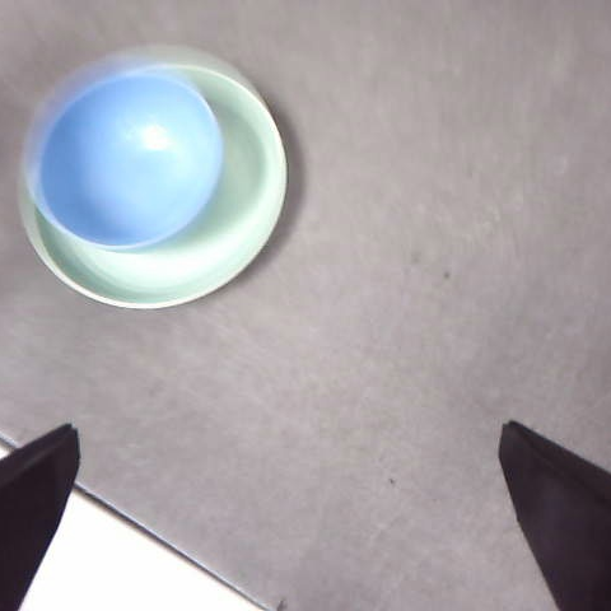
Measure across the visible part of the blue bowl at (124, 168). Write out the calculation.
True size ≈ 13.5 cm
Opposite edges: (61, 227), (197, 91)
Apparent size = sqrt((197 - 61)^2 + (227 - 91)^2) = 192 px
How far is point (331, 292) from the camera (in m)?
0.422
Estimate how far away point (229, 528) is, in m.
0.388
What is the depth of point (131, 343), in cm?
43.0
